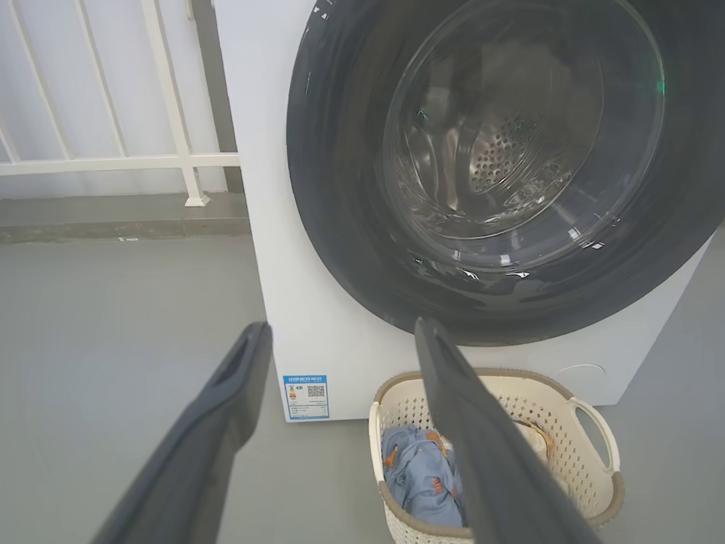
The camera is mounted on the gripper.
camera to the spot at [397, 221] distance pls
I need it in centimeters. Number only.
43.5

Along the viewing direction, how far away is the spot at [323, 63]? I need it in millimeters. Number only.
318

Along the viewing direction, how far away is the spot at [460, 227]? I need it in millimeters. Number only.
486

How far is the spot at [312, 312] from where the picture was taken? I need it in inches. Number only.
19.5

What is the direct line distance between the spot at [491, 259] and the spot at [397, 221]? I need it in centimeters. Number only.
14.8

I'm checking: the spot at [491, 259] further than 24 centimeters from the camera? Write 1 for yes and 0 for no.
1

